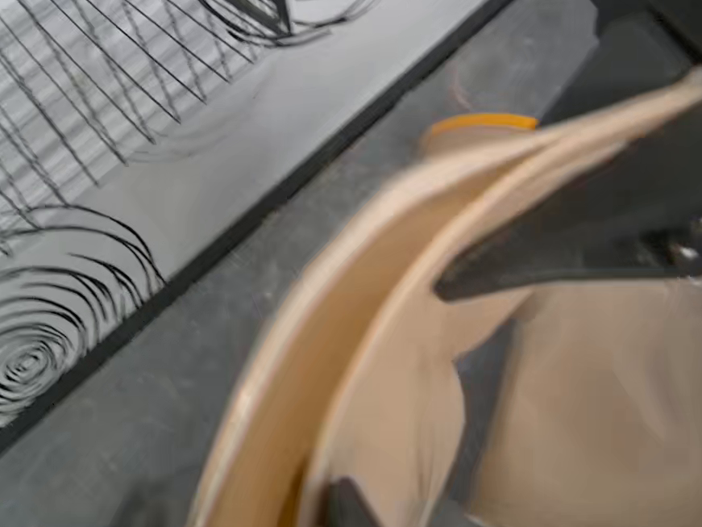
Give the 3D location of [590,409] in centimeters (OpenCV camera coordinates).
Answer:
(13.2, 7.6, 36.0)

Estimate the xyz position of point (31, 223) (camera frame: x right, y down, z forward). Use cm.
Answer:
(-26.1, -2.8, 39.9)

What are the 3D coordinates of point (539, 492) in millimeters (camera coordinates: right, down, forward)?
(95, 112, 334)

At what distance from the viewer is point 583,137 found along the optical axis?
0.135 metres

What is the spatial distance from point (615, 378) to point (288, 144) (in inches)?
13.59

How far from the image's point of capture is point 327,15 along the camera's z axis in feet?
1.643

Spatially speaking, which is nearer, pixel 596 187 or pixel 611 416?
pixel 596 187

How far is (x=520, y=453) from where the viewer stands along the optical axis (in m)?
0.343

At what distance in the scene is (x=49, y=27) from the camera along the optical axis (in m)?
0.316

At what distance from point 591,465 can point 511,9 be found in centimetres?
48.4

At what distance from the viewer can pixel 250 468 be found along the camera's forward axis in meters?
0.094

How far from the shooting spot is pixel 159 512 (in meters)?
0.085

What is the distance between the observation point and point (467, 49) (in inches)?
24.38

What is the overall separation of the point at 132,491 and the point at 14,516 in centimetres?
10.5

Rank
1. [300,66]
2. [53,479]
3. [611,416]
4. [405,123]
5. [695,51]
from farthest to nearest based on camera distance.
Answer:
[405,123]
[300,66]
[53,479]
[611,416]
[695,51]

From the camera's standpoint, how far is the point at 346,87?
0.580 metres

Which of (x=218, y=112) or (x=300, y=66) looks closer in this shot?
(x=218, y=112)

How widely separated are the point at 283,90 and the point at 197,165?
4.33 inches

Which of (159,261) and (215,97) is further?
(159,261)

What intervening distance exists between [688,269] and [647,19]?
6.3 centimetres

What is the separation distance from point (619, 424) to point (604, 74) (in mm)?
262

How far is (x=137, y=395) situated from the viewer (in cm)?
47.0

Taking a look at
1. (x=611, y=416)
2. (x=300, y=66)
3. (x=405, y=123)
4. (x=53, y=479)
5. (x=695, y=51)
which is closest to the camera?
(x=695, y=51)
